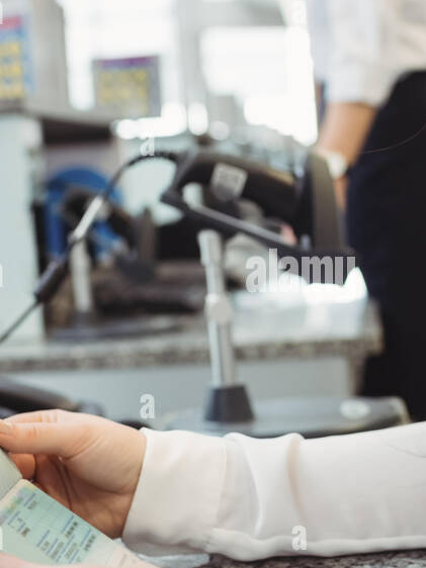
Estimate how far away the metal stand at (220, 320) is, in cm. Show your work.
Edges: (167, 419), (406, 419)
Real span ~ 25.4 cm
Span in pixels = 406 - 167 = 239 px
Focal length ~ 1110 px
Depth = focal length * real span / span in pixels = 1110 * 25.4 / 239 = 118.0 cm
